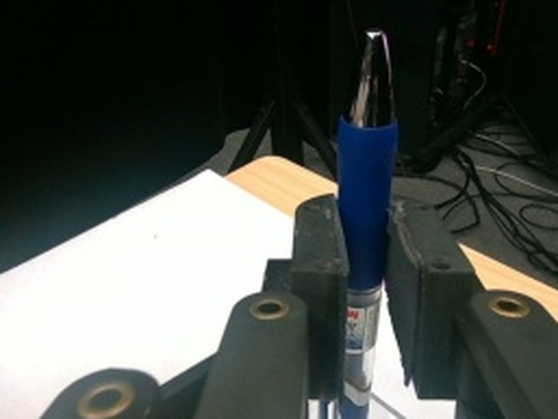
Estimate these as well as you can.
1. Depth reading at pixel (528, 92)? (in mm) Answer in JSON.
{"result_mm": 1566}
2. Please tell me the depth of pixel (333, 239) as seen from the camera. (in mm) Answer in JSON.
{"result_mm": 85}
3. What's the spatial distance between pixel (374, 222) and pixel (409, 42)? (in mm) Answer in JSON.
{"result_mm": 1478}
4. Estimate how far from the lens pixel (87, 64) is. (in mm) Answer in JSON.
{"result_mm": 545}
5. Pixel (537, 198) and pixel (109, 337): which of them is farther from the lens? Answer in JSON.
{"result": "pixel (537, 198)"}
6. Which lies at a shorter distance from the camera: pixel (374, 222) or pixel (409, 42)? Answer in JSON.
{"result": "pixel (374, 222)"}
